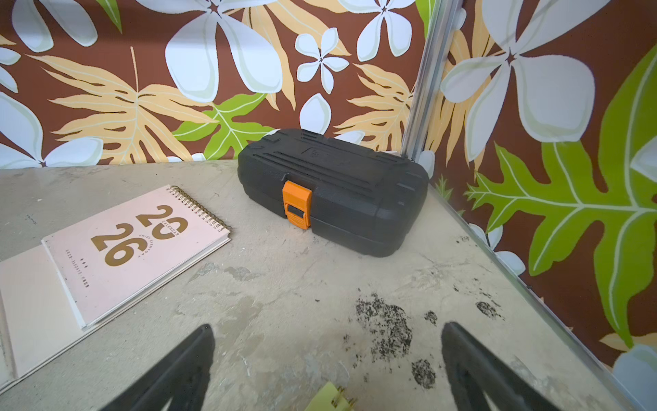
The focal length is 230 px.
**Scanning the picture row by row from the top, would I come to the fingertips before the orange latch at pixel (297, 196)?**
no

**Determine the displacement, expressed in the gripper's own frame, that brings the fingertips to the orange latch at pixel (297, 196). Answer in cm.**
left by 3.5 cm, down by 2.1 cm and forward by 17.7 cm

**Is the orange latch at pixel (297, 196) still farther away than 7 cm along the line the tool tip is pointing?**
yes

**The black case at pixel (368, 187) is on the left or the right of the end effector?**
right

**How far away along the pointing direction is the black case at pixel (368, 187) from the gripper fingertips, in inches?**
6.9 in

